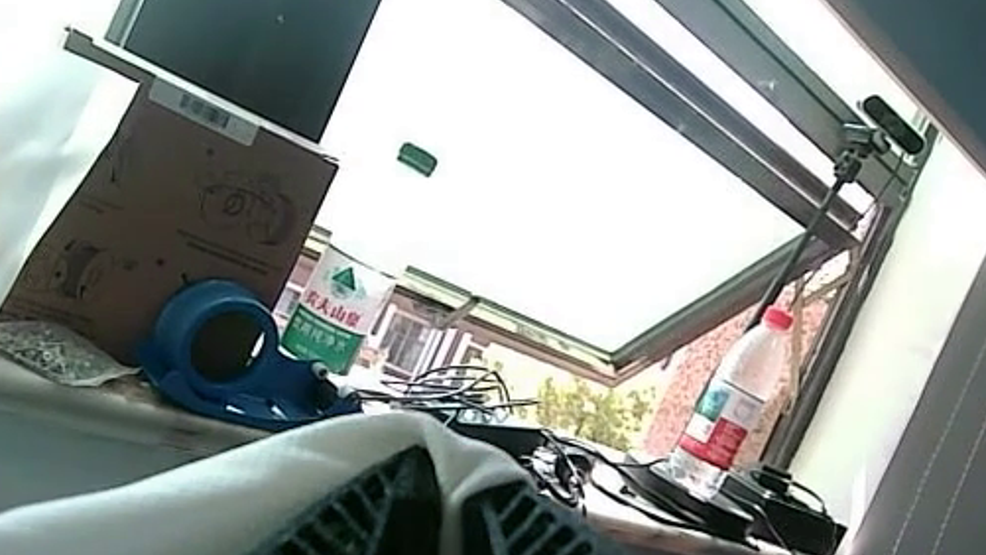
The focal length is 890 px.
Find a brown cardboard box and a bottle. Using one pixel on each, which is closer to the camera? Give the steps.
Brown cardboard box: pixel (203, 191), depth ≈ 62.7 cm
Bottle: pixel (746, 378), depth ≈ 118.0 cm
Compare the depths: 62.7 < 118.0
Closer: brown cardboard box
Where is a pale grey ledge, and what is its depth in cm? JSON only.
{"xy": [124, 412], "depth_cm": 58.0}
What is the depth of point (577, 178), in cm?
114.7
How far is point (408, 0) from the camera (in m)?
0.924
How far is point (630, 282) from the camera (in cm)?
127.0
